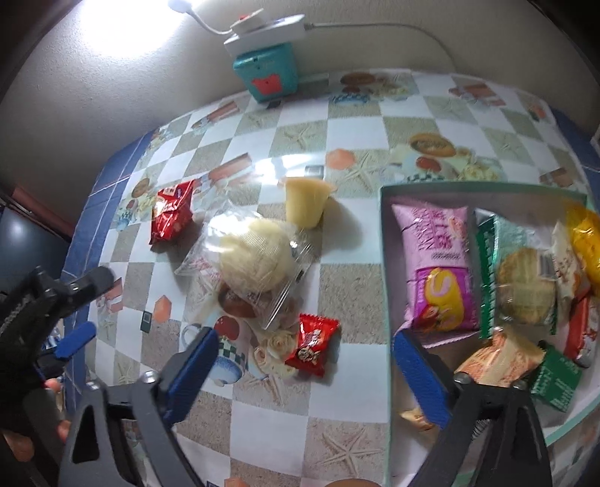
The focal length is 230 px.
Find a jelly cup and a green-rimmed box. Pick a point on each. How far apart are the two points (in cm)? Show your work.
Jelly cup: pixel (306, 202), depth ≈ 17.5 cm
Green-rimmed box: pixel (480, 185), depth ≈ 14.3 cm
Offset in the image plane ≈ 14.7 cm
Depth offset = 17.5 - 14.3 = 3.2 cm
Total distance = √(offset in the image plane² + depth offset²) = √(14.7² + 3.2²) = 15.0 cm
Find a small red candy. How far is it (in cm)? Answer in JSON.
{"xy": [313, 345], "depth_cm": 15.2}
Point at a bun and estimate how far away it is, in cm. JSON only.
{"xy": [255, 258], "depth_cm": 16.1}
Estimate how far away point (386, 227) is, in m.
0.153
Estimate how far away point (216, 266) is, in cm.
16.2
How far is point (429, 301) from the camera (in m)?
0.119
